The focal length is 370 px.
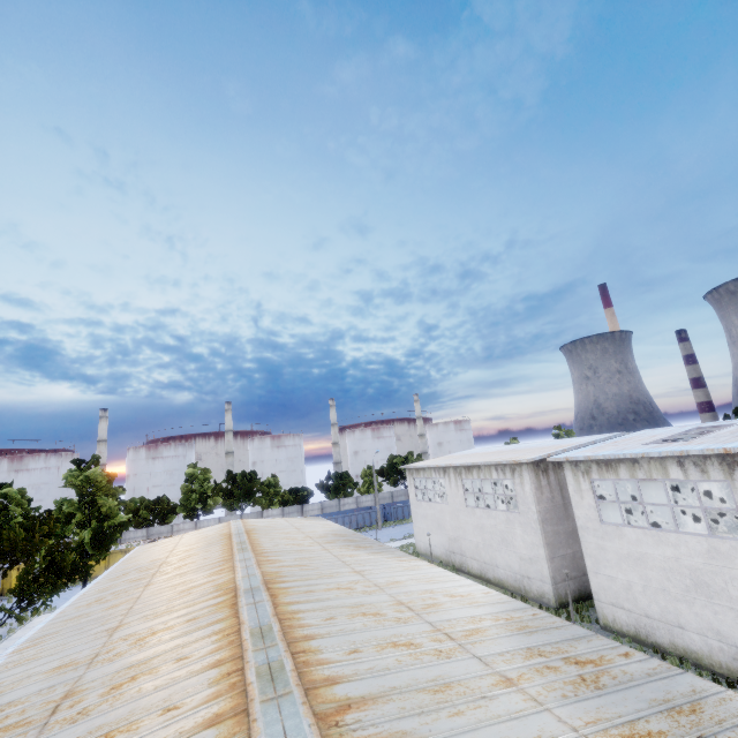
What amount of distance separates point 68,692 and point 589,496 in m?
20.0

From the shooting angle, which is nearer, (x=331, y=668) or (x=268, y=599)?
(x=331, y=668)

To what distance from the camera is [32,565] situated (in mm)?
20109

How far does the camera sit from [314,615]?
8828 mm

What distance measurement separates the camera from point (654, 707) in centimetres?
530

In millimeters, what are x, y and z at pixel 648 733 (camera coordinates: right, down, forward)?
(3600, 4698, 4750)

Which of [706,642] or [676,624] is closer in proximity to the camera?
[706,642]

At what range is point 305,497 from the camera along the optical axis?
5922 centimetres

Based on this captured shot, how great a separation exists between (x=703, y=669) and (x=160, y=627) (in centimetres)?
1912

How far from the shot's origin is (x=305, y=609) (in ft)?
30.2

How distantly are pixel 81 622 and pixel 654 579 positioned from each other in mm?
21354

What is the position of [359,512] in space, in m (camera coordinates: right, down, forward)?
(-1.37, 20.01, 51.44)

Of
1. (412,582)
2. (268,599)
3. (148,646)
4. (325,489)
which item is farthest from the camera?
(325,489)

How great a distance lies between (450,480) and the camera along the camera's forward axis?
96.6 ft

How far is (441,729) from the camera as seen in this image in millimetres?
4836

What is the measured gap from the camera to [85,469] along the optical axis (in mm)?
27828

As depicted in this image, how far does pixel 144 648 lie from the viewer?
8.41 meters

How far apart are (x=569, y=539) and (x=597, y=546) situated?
412 cm

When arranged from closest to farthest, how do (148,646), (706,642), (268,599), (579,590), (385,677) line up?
(385,677) → (148,646) → (268,599) → (706,642) → (579,590)

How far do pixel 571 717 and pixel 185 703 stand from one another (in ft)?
19.1

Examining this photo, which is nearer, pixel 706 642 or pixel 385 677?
pixel 385 677

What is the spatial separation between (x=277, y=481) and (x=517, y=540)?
47.9 m

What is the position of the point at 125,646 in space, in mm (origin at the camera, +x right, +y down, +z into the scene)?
(-5814, 6611, 8797)
